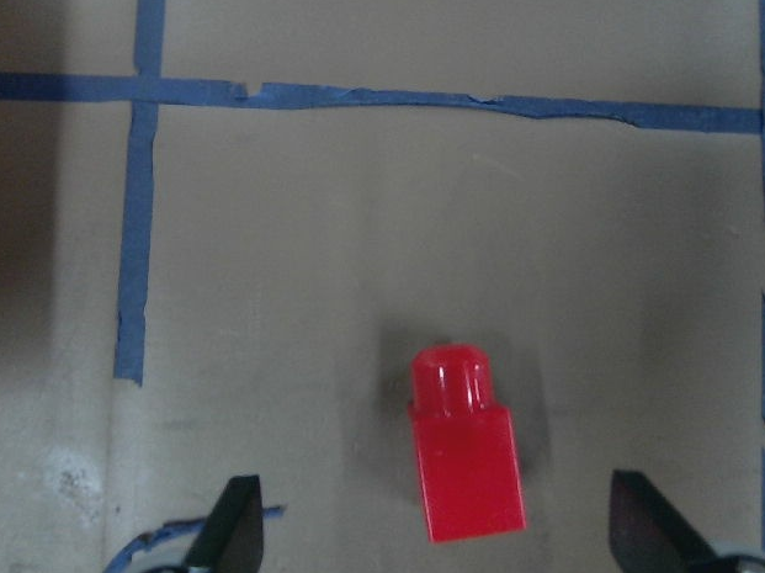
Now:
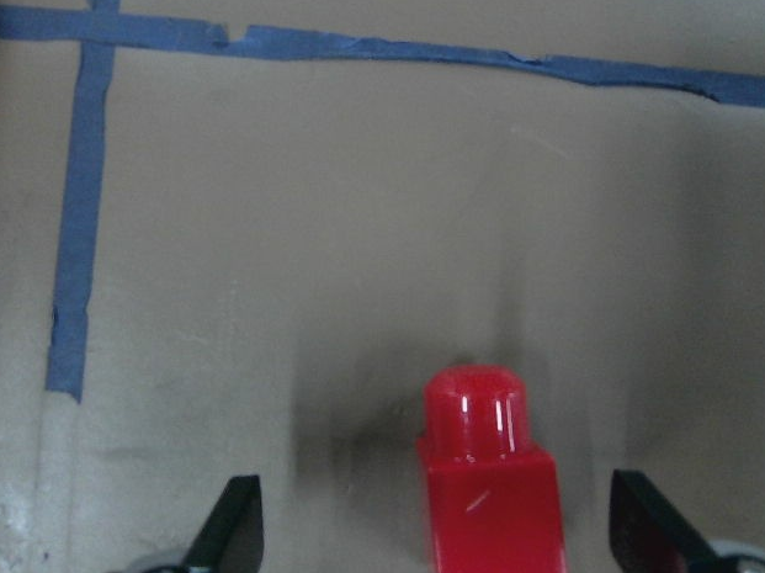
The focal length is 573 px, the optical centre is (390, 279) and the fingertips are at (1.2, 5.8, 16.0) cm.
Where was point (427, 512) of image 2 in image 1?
[416, 459]
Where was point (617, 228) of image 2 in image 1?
[561, 232]
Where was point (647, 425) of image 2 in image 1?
[590, 389]
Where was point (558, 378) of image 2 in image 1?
[517, 352]
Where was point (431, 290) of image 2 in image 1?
[415, 287]
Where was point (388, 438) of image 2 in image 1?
[385, 405]
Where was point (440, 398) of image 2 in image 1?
[422, 369]
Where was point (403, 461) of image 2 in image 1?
[398, 423]
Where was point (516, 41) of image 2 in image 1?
[475, 85]
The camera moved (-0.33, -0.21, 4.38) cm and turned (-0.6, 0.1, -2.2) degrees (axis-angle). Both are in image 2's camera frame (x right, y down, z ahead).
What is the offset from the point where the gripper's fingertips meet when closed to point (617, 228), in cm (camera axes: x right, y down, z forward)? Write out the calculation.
In image 1: (561, 232)
Lens distortion: small
With the camera's turn undone = (561, 232) rotated by (0.6, -0.1, 2.2) degrees = (562, 233)
Parallax in x = 562 − 617 = -55 px
Pixels from centre = 562 − 390 = 172 px
Depth = (focal length × move right − pixels from centre × move ahead) ÷ parallax = (573 × (-0.33) − 172 × 4.38) ÷ (-55) = (-189.09 − 753.36) ÷ (-55) = -942.45 ÷ (-55) = 17.1 cm
Right of the camera = (x − centre x) × depth ÷ focal length = (617 − 390) × 17.1 ÷ 573 = 6.8 cm
Down from the camera = (y − centre y) × depth ÷ focal length = (228 − 279) × 17.1 ÷ 573 = -1.5 cm
From the fingertips = (right, down, depth) − fingertips = (6.8, -1.5, 17.1) − (1.2, 5.8, 16.0) = (5.6, -7.3, 1.1) cm
Between the fingers? no
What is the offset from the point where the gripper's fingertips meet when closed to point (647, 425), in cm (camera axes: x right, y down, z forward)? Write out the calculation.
In image 1: (590, 389)
Lens distortion: small
With the camera's turn undone = (590, 389) rotated by (0.6, -0.1, 2.2) degrees = (584, 390)
Parallax in x = 584 − 647 = -63 px
Pixels from centre = 584 − 390 = 194 px
Depth = (focal length × move right − pixels from centre × move ahead) ÷ parallax = (573 × (-0.33) − 194 × 4.38) ÷ (-63) = (-189.09 − 849.72) ÷ (-63) = -1038.81 ÷ (-63) = 16.5 cm
Right of the camera = (x − centre x) × depth ÷ focal length = (647 − 390) × 16.5 ÷ 573 = 7.4 cm
Down from the camera = (y − centre y) × depth ÷ focal length = (425 − 279) × 16.5 ÷ 573 = 4.2 cm
From the fingertips = (right, down, depth) − fingertips = (7.4, 4.2, 16.5) − (1.2, 5.8, 16.0) = (6.2, -1.6, 0.5) cm
Between the fingers? no
